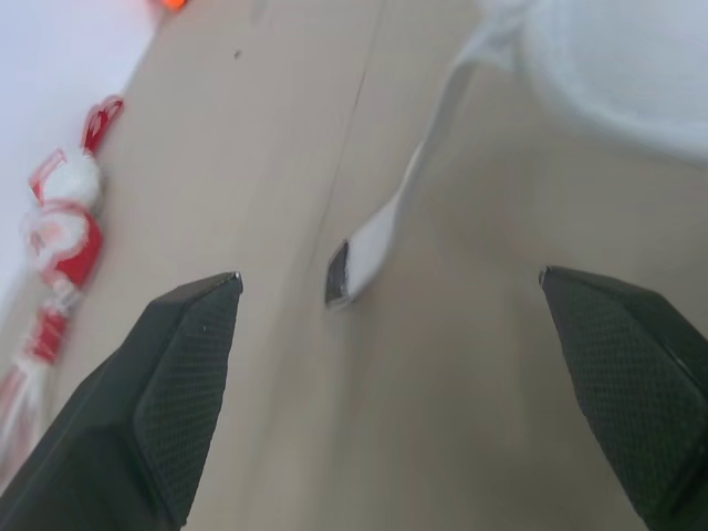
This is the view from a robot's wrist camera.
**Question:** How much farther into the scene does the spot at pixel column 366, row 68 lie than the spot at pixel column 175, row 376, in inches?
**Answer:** Subtracting the depth of the spot at pixel column 175, row 376 from that of the spot at pixel column 366, row 68 gives 7.2 inches.

